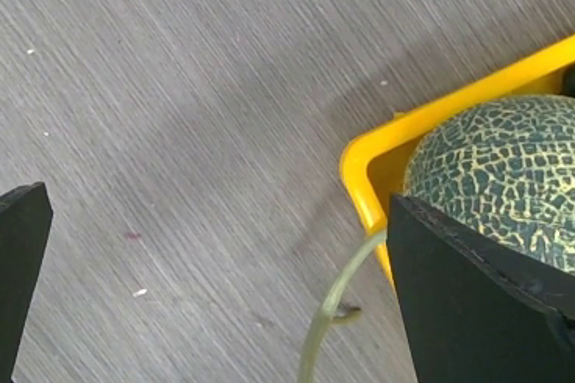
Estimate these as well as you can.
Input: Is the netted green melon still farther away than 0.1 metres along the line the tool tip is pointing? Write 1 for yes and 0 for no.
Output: 0
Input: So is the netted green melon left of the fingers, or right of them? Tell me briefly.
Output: Hmm, right.
